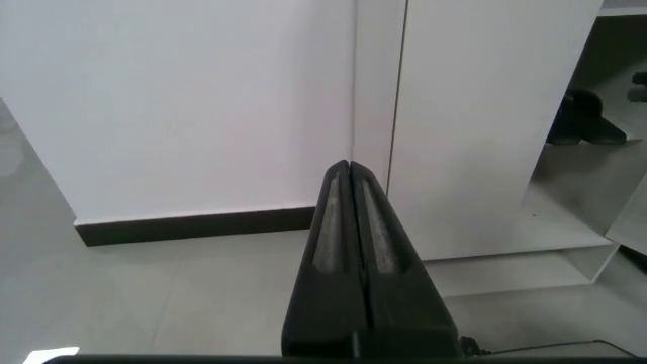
| more remote of the point at (340, 36) and the point at (228, 164) | The point at (228, 164). |
| the point at (561, 270) observed depth | 26.7 in. |
| camera-to-point at (242, 135) distance | 25.6 in. |
| depth reading for the point at (637, 207) | 21.6 in. |
